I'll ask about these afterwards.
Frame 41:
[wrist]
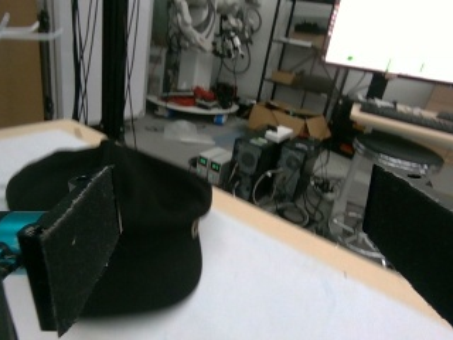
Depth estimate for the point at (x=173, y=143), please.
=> 2.45 meters
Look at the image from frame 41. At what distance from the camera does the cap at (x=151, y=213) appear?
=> 0.29 meters
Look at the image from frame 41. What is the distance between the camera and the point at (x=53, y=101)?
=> 1.94 meters
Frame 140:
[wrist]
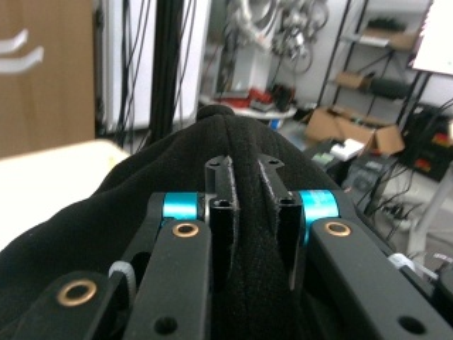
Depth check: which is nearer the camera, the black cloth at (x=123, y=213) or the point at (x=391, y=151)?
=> the black cloth at (x=123, y=213)
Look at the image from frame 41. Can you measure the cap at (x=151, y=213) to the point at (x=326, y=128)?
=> 2.75 meters
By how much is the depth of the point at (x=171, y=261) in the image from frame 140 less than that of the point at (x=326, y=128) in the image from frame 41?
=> 2.77 meters
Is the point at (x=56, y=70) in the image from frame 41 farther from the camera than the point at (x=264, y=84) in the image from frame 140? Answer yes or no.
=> no
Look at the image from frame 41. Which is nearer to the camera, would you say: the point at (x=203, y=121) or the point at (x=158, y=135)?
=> the point at (x=158, y=135)
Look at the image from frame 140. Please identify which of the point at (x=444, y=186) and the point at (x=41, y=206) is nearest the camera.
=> the point at (x=41, y=206)
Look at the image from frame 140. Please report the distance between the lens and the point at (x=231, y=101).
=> 2.86 meters
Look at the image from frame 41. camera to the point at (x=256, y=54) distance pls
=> 3.45 meters
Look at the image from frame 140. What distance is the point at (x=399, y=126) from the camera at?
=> 2.61 meters
